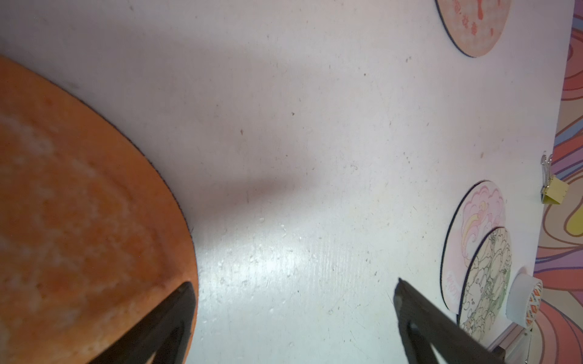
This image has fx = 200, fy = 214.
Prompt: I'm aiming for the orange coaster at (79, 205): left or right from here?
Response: left

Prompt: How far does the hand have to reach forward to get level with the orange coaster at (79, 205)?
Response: approximately 10 mm

